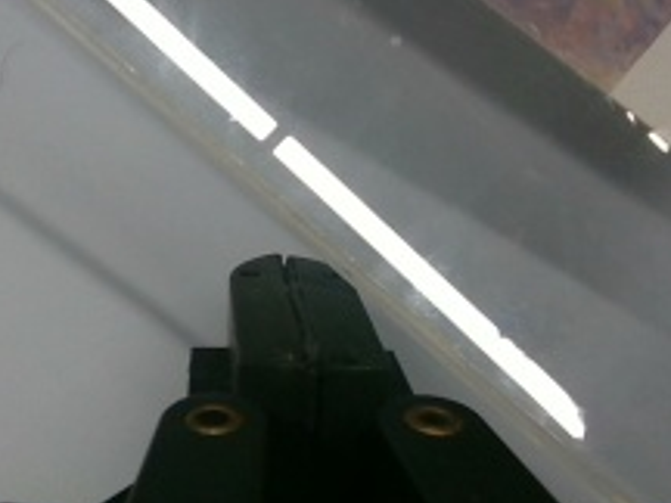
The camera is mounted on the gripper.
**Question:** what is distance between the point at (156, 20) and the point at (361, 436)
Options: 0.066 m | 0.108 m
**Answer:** 0.108 m

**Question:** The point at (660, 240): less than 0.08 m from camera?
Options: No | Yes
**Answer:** No

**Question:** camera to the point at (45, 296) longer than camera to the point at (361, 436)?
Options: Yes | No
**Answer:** Yes

